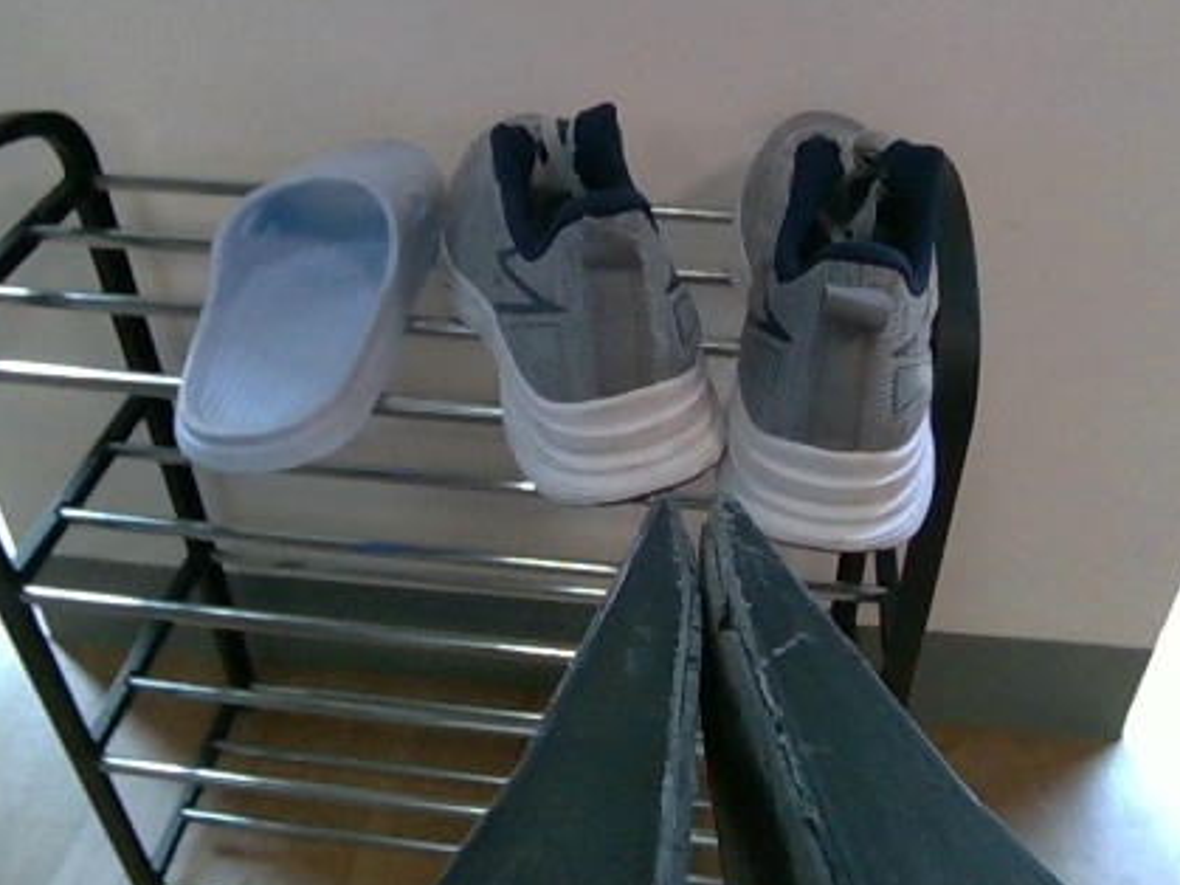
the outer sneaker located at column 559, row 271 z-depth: 37 centimeters
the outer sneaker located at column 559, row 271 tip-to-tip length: 16 centimeters
